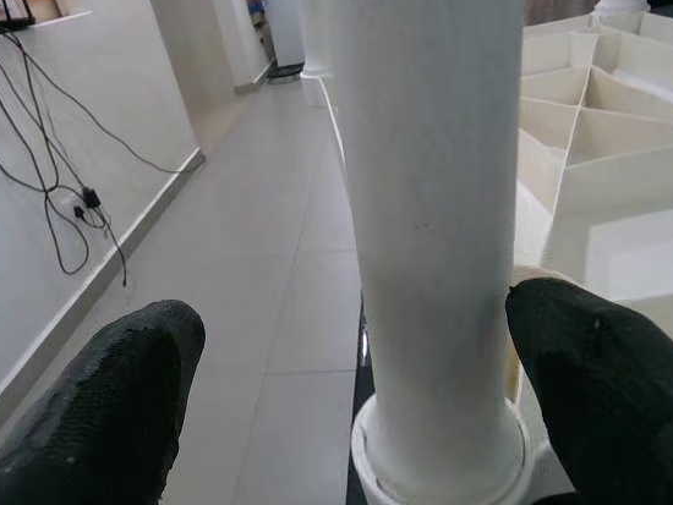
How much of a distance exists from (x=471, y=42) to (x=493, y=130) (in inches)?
0.62

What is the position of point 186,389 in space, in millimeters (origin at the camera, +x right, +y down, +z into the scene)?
(-27, 25, 89)

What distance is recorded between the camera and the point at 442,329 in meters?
0.104

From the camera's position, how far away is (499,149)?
0.293 ft

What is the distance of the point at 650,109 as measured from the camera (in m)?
0.360

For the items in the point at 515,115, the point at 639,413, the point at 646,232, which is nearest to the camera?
the point at 639,413

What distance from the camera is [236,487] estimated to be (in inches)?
35.28

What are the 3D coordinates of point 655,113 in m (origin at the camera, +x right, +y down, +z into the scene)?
(0.225, -0.098, 0.356)

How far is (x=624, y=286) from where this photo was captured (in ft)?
0.715

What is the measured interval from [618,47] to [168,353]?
0.528 metres

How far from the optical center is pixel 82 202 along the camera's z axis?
4.687 feet

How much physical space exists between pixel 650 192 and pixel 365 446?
0.218 metres

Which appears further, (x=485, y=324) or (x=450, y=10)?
(x=485, y=324)

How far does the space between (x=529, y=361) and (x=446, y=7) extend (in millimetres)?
61

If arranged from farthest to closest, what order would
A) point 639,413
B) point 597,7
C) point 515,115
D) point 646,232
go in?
point 597,7, point 646,232, point 515,115, point 639,413

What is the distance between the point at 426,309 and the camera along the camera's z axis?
10.2cm

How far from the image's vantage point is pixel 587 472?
73 mm

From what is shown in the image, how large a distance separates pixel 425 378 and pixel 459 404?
1.1 centimetres

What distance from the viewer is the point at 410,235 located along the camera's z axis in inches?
3.72

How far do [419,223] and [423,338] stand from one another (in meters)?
0.027

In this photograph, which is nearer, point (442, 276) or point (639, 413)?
point (639, 413)

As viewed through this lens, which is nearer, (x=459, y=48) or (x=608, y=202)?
(x=459, y=48)

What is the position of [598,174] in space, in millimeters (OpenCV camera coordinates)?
(138, -41, 265)
